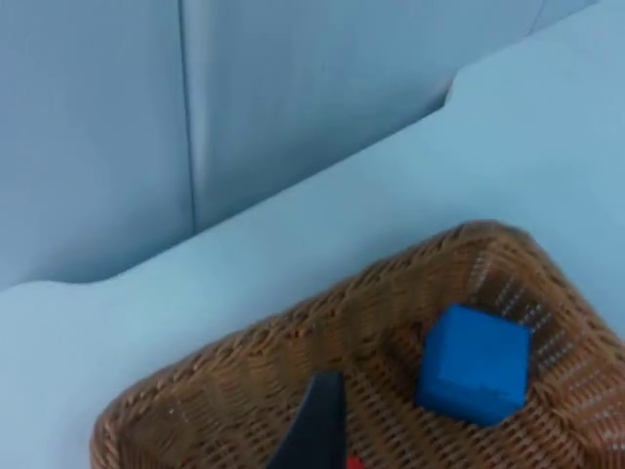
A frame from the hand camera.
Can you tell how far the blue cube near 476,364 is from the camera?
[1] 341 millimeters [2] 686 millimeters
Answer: [1]
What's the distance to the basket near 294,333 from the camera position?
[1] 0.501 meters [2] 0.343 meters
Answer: [2]
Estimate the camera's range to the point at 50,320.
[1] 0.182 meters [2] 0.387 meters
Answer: [2]
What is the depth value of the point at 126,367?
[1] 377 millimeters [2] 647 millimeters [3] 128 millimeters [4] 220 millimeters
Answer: [1]
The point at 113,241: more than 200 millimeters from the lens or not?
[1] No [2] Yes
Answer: [2]
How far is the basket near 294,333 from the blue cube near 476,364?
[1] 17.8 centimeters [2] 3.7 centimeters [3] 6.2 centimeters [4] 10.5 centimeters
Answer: [4]
